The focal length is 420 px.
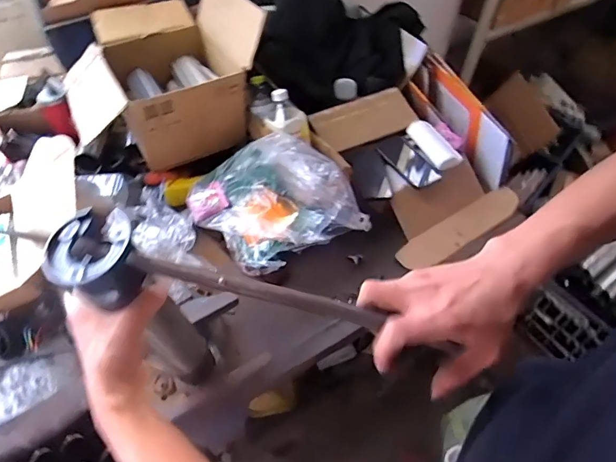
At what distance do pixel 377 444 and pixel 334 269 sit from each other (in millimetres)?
722

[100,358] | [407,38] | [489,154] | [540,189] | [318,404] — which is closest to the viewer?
[100,358]

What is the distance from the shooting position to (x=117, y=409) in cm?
36.3

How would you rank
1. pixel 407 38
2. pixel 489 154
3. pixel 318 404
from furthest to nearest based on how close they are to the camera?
pixel 318 404
pixel 407 38
pixel 489 154

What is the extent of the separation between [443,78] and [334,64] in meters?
0.31

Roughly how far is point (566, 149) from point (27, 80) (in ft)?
8.30

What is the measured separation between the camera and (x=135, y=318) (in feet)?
1.28

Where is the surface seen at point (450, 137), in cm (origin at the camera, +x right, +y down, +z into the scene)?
(35.2, -23.7, 106.7)

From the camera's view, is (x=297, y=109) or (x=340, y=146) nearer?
(x=297, y=109)

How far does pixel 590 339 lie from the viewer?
99.5cm

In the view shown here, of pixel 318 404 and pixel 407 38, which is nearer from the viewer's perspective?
pixel 407 38

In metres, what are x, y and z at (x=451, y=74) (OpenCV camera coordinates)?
(0.387, -0.427, 1.152)

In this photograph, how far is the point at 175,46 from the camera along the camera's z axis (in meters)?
1.08

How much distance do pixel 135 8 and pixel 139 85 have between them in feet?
0.73

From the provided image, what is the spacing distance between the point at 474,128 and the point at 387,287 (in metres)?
0.84

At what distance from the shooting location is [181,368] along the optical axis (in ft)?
1.87

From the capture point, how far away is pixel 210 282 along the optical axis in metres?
0.38

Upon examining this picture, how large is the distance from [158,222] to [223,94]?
1.064 feet

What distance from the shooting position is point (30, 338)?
34.72 inches

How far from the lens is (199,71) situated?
1.07 metres

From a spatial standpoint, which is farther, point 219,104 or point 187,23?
point 187,23

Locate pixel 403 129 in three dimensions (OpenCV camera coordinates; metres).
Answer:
(0.253, -0.273, 1.132)

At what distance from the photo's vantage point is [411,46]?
1.18 meters
